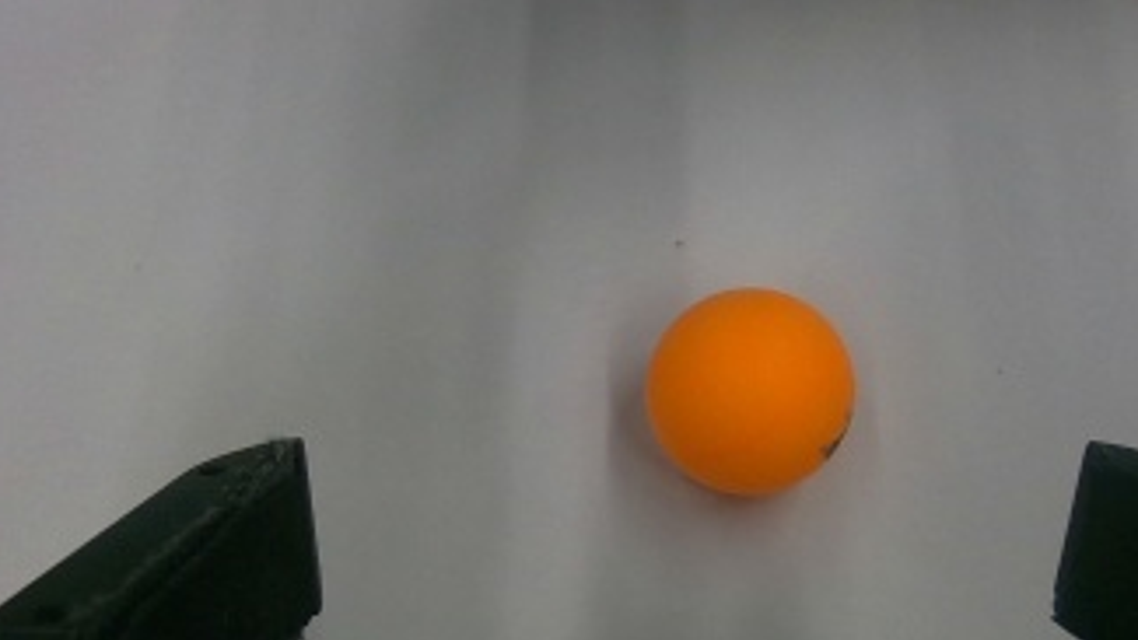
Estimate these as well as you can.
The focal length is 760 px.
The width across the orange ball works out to 0.038 m.
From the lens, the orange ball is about 0.135 m away.
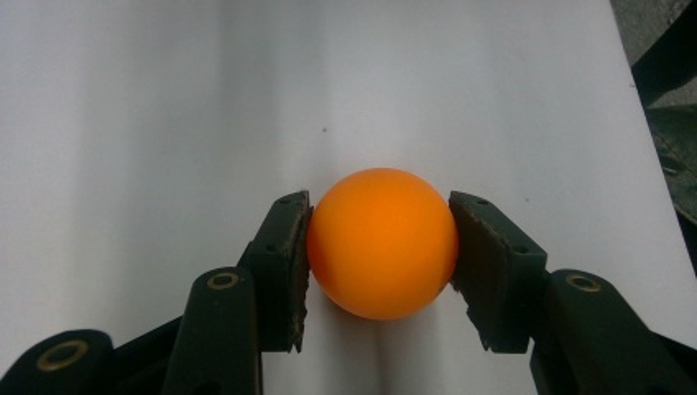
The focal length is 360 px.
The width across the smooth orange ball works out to 0.035 m.
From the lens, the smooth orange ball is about 0.076 m away.
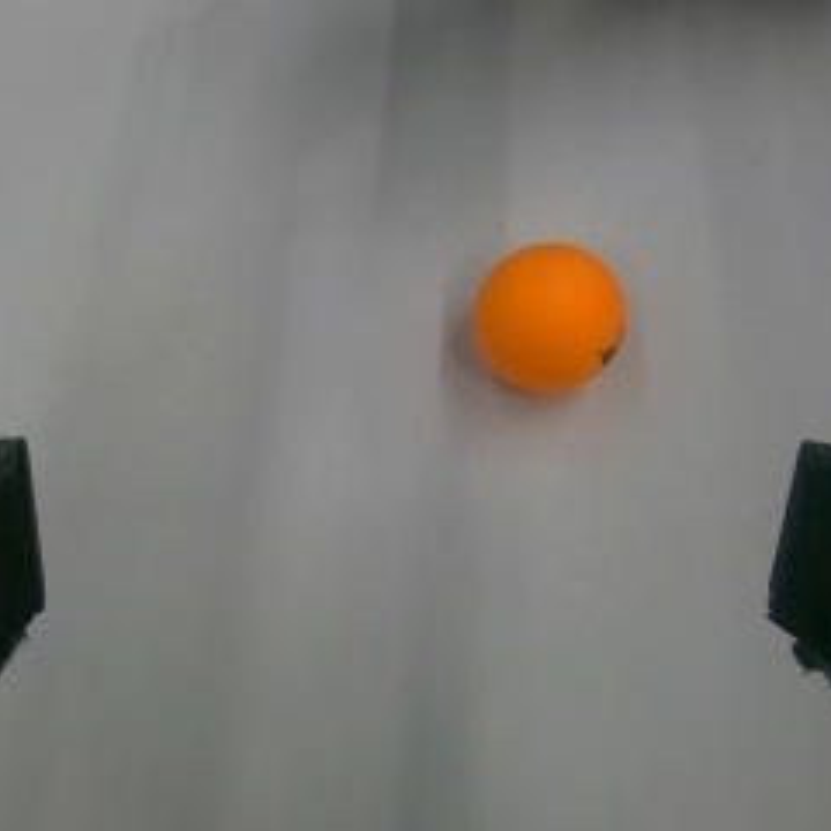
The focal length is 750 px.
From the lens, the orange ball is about 0.189 m away.
